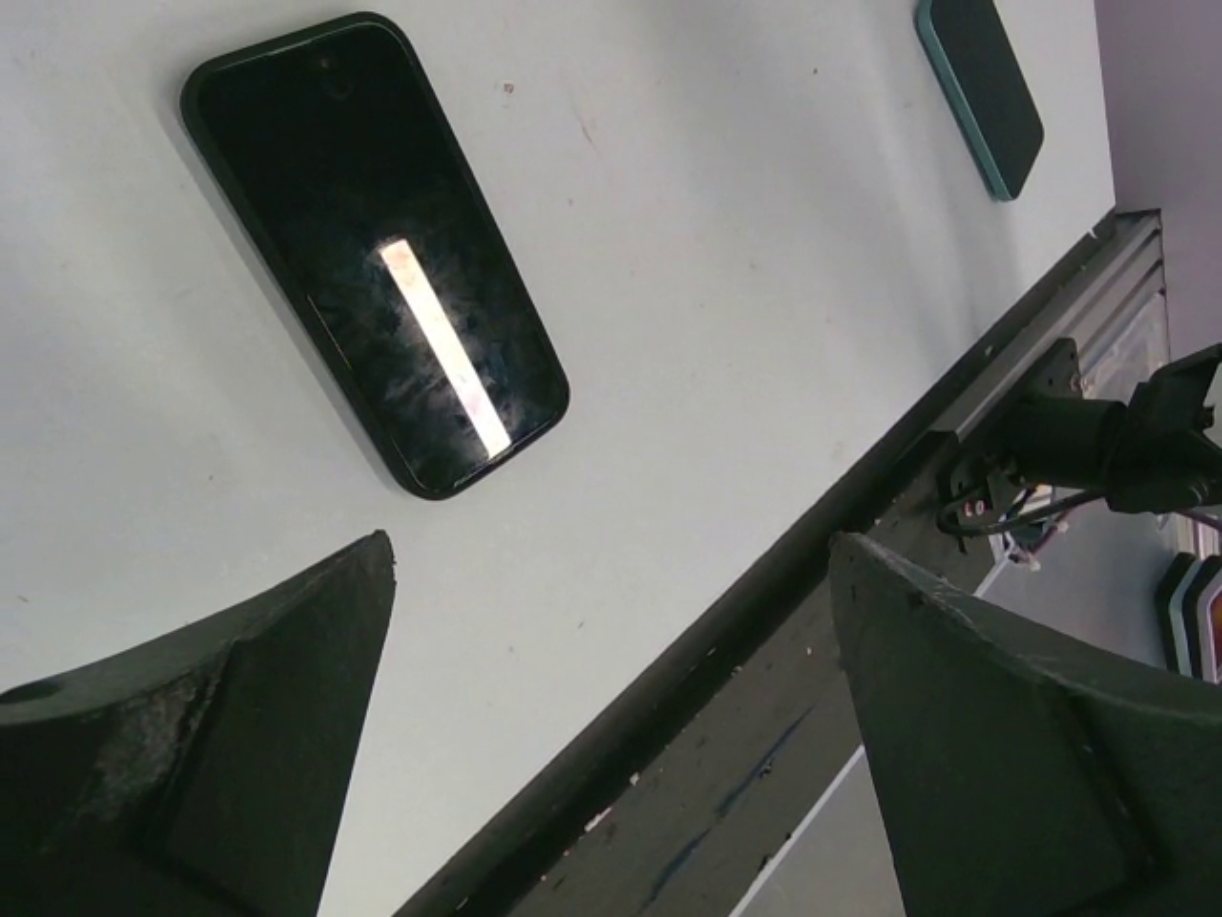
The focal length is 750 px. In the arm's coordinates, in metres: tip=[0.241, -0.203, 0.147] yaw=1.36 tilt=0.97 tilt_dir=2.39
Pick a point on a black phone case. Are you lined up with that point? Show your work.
Black phone case: at (302, 37)
Spot straight below the gripper: (375, 486)
Offset right in the image ≈ -0.021 m
Offset up in the image ≈ 0.140 m
Image right, in the arm's axes = (cos(yaw), sin(yaw)) = (cos(1.36), sin(1.36)) = (0.209, 0.978)
Image up, in the arm's axes = (-sin(yaw), cos(yaw)) = (-0.978, 0.209)
Move = offset right × image right + offset up × image up = -0.021 × (0.209, 0.978) + 0.140 × (-0.978, 0.209) = (-0.141, 0.009) m
Goal = tip + move = (0.241, -0.203) + (-0.141, 0.009) = (0.100, -0.194) m
Distance to move = √((-0.141)² + 0.009²) = 0.141 m
Lined up (within 0.02 m)? 0.141 ≥ 0.02, so no
